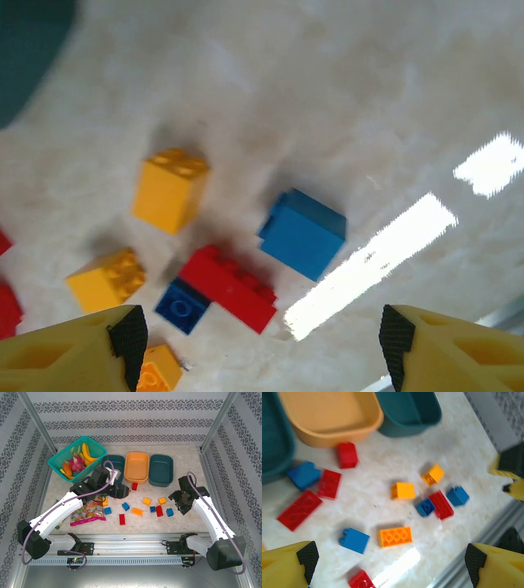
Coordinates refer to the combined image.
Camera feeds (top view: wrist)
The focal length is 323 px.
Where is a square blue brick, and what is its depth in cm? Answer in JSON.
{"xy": [303, 232], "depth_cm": 17.2}
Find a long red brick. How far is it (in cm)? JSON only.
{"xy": [229, 288], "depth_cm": 19.8}
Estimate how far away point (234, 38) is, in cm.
17.9
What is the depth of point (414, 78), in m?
0.16
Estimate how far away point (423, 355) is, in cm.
7.1
